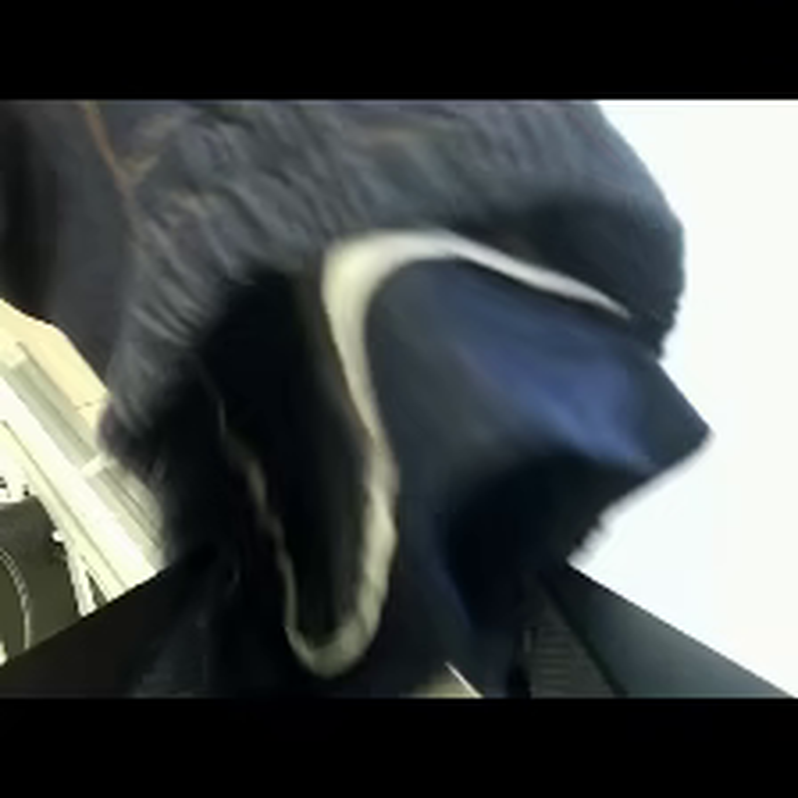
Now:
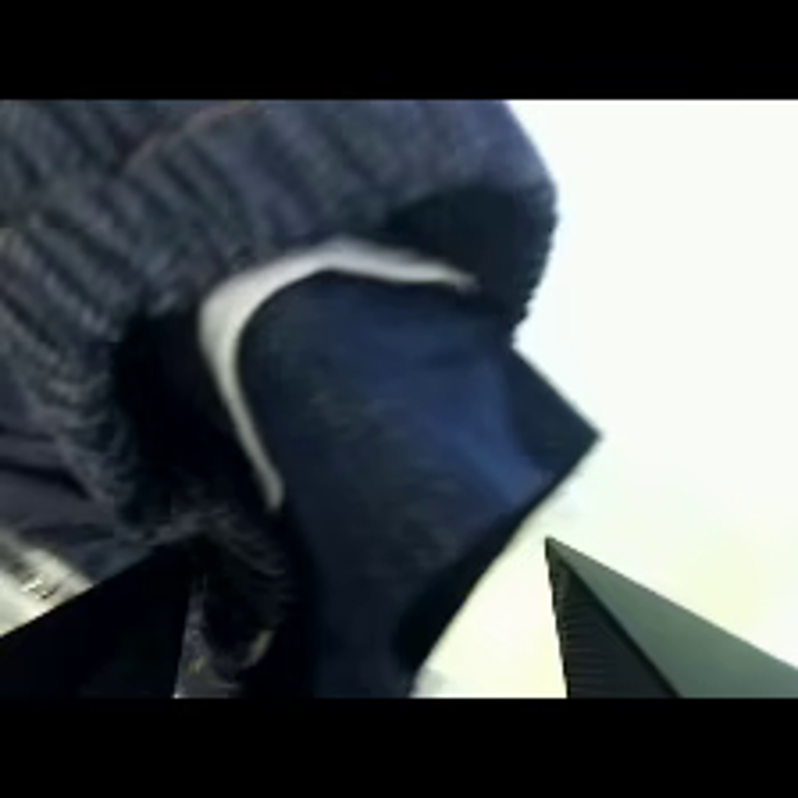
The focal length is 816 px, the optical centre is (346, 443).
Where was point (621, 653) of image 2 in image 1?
on the gripper
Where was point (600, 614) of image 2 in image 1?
on the gripper
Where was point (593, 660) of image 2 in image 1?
on the gripper
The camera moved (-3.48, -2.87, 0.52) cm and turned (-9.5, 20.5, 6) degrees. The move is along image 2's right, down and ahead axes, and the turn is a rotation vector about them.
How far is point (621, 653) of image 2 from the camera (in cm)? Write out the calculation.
Same point in image 1: it moves with the camera, so can't triangulate
Estimated depth ≈ 15.3 cm
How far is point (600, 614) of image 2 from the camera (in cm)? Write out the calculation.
Same point in image 1: it moves with the camera, so can't triangulate
Estimated depth ≈ 16.2 cm
